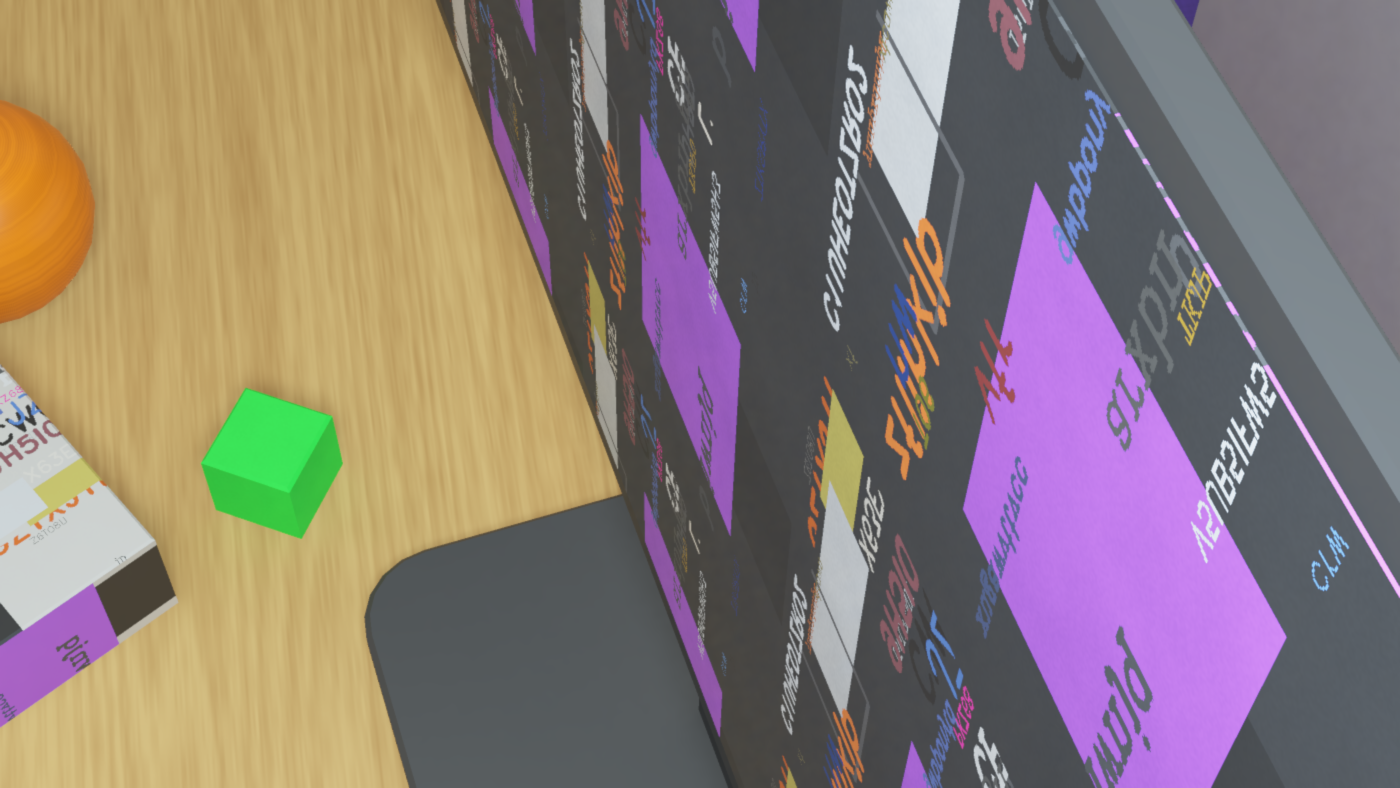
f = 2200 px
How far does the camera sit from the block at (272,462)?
Approximately 697 millimeters.
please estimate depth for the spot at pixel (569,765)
Approximately 664 millimeters.
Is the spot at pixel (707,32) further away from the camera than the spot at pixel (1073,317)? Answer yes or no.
Yes.
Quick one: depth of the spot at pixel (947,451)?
Approximately 324 millimeters.
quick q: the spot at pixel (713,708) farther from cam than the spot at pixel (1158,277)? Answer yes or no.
Yes.
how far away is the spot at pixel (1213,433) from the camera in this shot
Approximately 232 millimeters.
